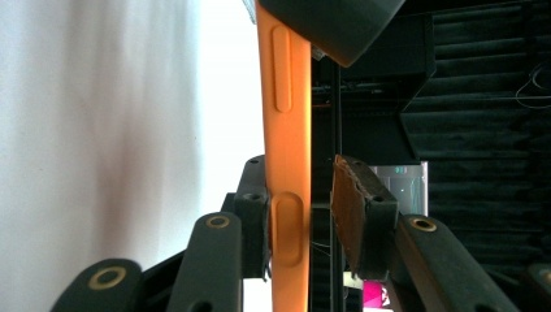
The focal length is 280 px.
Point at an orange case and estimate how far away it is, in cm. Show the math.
Location: (283, 47)
Edge pixels: (265, 157), (309, 154)
Size in the image = sqrt((309 - 265)**2 + (157 - 154)**2) = 44 px
Physical size ~ 1.2 cm
Depth = focal length * physical size / size in the image = 280 * 1.2 / 44 = 7.6 cm
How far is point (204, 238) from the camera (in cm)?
6.2
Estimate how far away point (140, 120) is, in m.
0.143
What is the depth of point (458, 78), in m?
1.518
